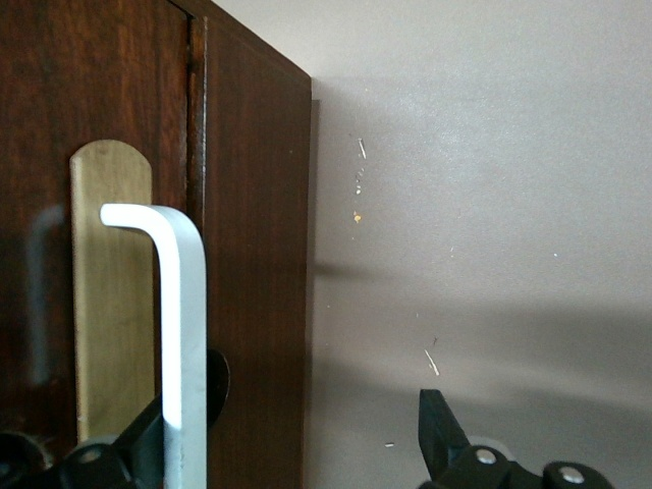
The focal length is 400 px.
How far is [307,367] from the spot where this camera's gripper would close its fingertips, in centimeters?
11.6

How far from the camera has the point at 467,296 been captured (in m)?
0.234

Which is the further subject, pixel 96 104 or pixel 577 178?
pixel 577 178

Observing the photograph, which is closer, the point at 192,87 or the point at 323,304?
the point at 192,87

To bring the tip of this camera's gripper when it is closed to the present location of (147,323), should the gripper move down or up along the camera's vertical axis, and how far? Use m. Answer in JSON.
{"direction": "up", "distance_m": 0.035}

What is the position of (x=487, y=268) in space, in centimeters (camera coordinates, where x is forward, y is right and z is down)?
(22.8, 9.2, 1.1)

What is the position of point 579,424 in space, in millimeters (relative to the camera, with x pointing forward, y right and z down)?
(215, 137, 96)

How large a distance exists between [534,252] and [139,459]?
20.7 cm

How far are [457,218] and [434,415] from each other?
0.134 metres

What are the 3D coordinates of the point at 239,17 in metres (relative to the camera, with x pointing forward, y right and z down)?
(0.280, -0.064, -0.165)

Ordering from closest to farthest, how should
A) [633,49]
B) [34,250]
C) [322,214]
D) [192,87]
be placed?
[34,250] < [192,87] < [633,49] < [322,214]

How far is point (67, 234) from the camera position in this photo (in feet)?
0.390

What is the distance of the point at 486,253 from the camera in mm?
228

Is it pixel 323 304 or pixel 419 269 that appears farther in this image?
pixel 323 304

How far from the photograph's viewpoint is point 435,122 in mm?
233

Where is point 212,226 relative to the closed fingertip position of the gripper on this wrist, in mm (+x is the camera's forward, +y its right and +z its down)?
(8, -41, -72)

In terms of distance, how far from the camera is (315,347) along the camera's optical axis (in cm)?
27.5

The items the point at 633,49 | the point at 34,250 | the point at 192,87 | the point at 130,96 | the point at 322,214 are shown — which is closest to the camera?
the point at 34,250

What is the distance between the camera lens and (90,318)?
12.4cm

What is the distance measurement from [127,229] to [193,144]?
5.0 cm

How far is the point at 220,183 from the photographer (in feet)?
0.578

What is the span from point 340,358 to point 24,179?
0.207 metres

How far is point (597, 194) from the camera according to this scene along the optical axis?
0.204 metres

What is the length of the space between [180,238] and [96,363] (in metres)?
0.050

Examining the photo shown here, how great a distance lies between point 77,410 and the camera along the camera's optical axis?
125mm

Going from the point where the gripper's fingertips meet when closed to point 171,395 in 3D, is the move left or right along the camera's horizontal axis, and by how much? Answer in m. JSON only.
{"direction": "left", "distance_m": 0.038}

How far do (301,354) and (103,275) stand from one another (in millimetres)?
164
